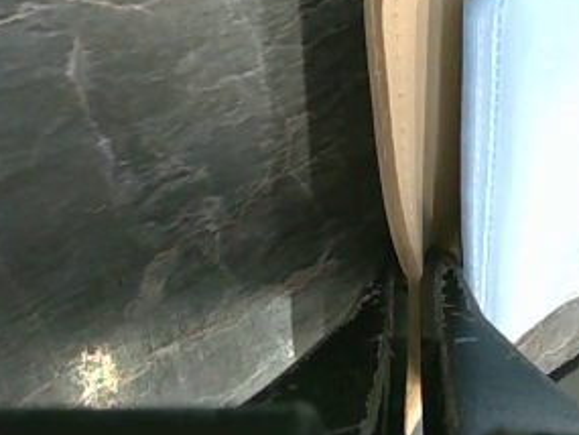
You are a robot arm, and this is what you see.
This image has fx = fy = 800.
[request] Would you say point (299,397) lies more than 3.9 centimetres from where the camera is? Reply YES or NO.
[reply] YES
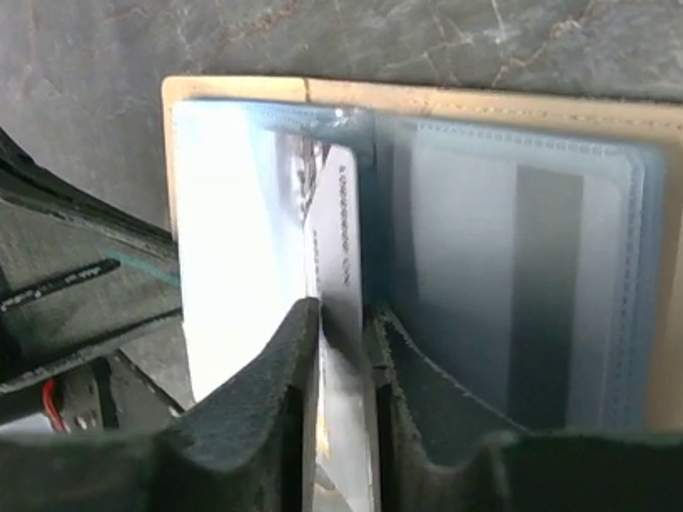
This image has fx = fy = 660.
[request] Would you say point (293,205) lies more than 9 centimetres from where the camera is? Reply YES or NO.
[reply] YES
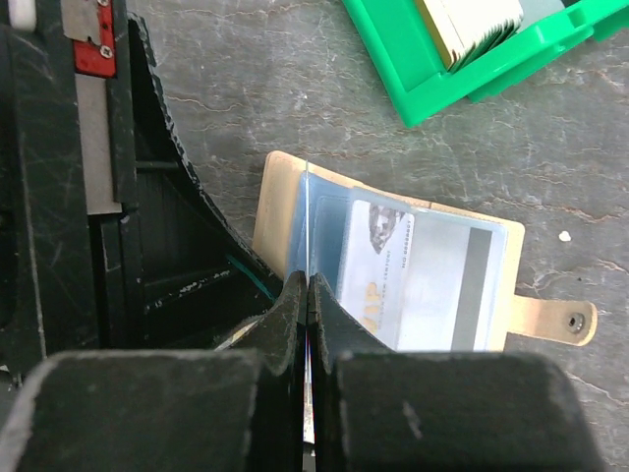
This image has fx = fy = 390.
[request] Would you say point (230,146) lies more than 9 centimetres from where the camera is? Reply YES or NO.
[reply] YES
